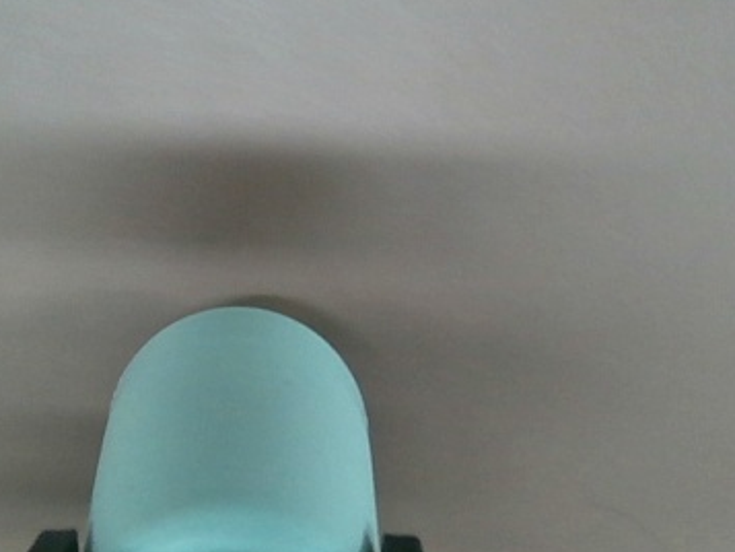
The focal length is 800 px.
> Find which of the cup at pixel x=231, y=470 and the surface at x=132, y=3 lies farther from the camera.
surface at x=132, y=3
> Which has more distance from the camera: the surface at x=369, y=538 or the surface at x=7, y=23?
surface at x=7, y=23
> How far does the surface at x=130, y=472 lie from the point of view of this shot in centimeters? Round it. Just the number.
15
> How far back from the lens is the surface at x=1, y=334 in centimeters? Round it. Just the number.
23
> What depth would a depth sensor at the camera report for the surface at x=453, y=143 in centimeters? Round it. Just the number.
24
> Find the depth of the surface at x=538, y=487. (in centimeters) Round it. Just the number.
27
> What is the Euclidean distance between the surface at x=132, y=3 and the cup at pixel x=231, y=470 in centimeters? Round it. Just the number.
14
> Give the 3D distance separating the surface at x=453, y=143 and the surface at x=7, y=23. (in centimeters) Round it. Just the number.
13
